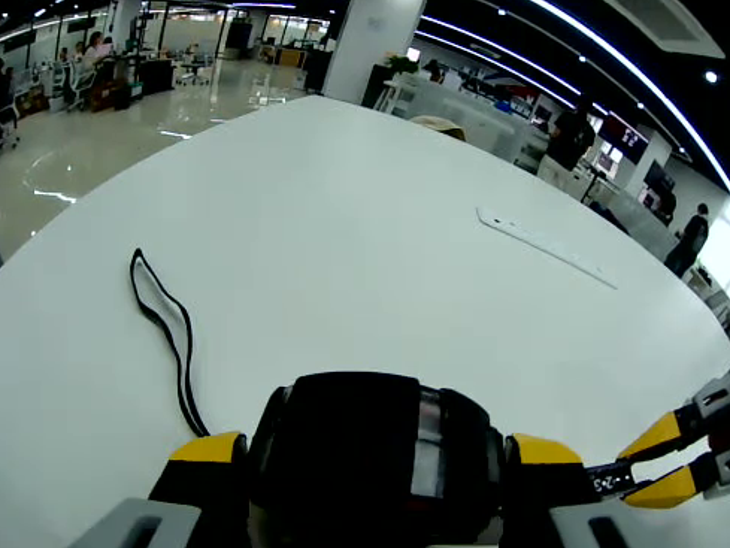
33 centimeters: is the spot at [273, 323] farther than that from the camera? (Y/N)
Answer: N.
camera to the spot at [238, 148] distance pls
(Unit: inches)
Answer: 15.4 inches.
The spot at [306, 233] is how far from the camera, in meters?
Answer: 0.274 meters.
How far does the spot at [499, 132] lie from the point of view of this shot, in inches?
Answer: 41.8 inches.
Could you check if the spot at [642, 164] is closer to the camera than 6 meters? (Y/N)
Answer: Y.
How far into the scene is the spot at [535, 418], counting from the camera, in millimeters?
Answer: 182 millimeters.
